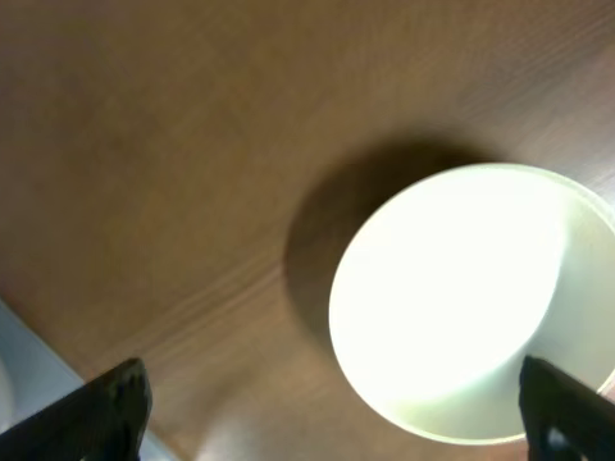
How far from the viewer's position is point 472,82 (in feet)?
0.917

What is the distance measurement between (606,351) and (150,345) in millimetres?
355

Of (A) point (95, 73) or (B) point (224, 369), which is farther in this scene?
(B) point (224, 369)

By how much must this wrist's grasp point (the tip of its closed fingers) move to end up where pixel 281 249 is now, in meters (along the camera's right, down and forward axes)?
(-0.024, -0.020, 0.232)

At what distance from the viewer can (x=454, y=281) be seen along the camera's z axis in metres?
0.315

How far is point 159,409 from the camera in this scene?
0.380 m

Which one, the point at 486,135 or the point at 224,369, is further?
the point at 224,369

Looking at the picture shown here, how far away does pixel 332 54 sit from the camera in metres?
0.287

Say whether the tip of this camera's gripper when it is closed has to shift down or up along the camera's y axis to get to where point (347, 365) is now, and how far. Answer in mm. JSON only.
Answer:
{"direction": "down", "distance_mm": 61}

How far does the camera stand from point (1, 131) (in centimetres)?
33.2

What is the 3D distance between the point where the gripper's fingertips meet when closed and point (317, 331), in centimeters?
25.1

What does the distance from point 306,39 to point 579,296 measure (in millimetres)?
277

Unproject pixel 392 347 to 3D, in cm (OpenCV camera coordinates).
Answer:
(6.8, 9.3, 32.7)

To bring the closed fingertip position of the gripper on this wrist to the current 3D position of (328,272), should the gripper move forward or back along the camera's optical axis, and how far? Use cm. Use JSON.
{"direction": "forward", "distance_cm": 23.2}

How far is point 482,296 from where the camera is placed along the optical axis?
1.038 ft

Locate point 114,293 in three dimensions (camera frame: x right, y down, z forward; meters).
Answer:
(-0.161, 0.053, 0.355)

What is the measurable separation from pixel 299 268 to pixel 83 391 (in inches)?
10.00

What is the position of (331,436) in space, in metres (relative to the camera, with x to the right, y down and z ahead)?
(0.021, 0.181, 0.365)

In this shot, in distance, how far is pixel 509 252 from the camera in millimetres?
305

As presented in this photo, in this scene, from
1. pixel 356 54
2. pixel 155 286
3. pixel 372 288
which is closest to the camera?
pixel 356 54

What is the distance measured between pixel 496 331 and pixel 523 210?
0.098m

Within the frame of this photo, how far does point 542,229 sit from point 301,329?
20.1cm

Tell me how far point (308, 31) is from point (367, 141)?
0.281ft

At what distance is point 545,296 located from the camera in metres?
0.310

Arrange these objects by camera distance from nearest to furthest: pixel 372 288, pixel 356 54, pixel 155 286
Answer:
pixel 356 54 < pixel 372 288 < pixel 155 286

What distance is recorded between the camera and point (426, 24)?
0.274m

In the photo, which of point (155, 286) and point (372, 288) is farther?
point (155, 286)
